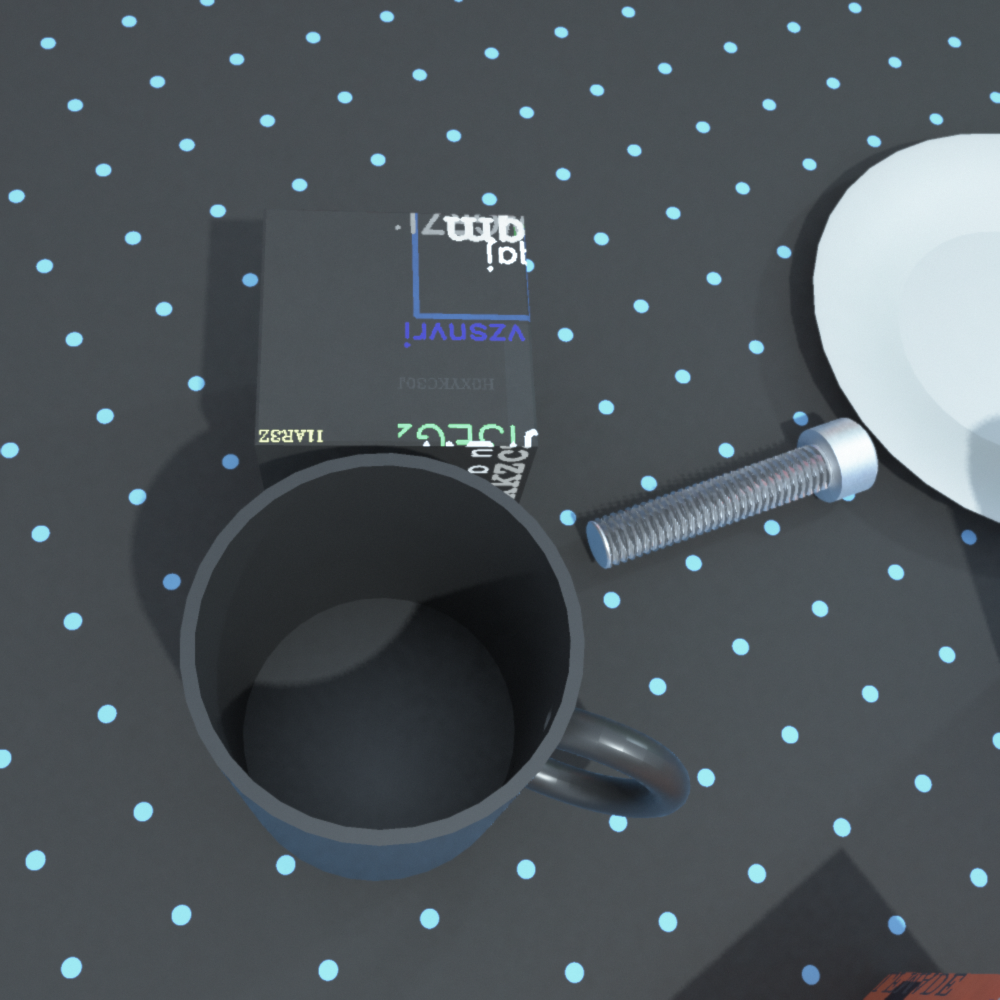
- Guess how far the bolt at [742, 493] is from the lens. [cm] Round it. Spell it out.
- thirty-five centimetres
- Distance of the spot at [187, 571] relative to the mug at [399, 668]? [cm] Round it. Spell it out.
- seven centimetres
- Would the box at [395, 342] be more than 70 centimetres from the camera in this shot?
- no
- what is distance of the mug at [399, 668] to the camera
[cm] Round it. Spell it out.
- thirty-four centimetres
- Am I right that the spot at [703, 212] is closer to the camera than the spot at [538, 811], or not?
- no
